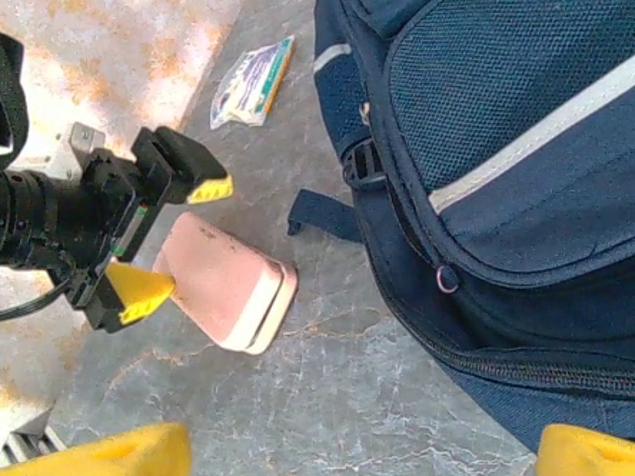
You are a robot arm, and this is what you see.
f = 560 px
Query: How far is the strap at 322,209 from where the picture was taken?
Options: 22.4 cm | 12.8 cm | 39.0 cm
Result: 39.0 cm
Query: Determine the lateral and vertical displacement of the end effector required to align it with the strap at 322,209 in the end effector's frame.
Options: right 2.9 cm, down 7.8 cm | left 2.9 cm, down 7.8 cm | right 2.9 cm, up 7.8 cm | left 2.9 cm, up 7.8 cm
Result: left 2.9 cm, down 7.8 cm
